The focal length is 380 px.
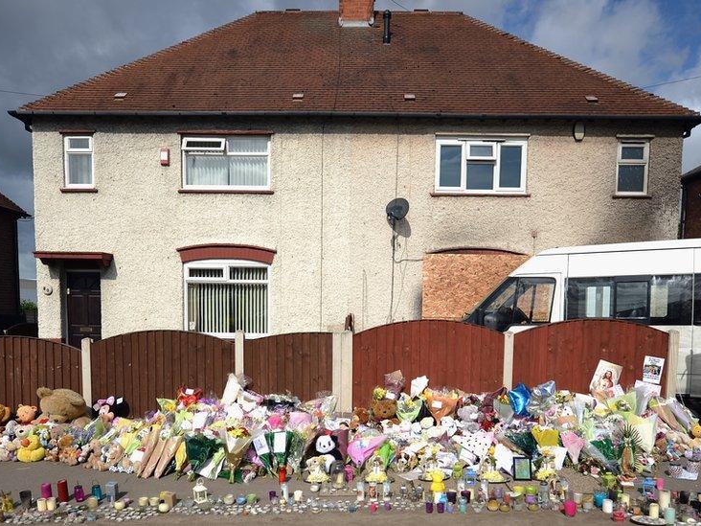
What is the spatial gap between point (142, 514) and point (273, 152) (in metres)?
6.21

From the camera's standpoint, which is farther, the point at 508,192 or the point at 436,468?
the point at 508,192

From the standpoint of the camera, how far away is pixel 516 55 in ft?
30.4

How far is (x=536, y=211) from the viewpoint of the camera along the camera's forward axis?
756 centimetres

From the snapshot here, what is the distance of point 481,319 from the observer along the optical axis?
234 inches

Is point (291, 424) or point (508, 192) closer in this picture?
point (291, 424)

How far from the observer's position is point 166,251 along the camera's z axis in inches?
307

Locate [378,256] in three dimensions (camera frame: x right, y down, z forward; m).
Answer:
(0.59, -0.13, 7.68)

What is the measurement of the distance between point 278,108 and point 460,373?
6022 millimetres

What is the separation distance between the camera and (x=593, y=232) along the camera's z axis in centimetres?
754

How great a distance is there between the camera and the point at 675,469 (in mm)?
3730

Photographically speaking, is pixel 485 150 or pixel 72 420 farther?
pixel 485 150

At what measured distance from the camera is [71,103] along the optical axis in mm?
8044

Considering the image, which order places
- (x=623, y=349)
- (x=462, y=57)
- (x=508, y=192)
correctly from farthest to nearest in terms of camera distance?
(x=462, y=57), (x=508, y=192), (x=623, y=349)

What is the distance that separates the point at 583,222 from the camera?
753cm

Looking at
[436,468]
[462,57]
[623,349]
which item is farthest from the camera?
[462,57]

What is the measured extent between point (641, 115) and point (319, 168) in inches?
254

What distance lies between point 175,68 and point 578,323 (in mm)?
9734

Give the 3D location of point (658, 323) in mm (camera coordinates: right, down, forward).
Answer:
(4367, 855, 5219)

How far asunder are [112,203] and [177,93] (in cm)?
268

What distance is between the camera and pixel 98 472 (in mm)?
4145

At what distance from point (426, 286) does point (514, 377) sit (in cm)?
261

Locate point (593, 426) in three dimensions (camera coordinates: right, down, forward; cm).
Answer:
(265, 178, 404)
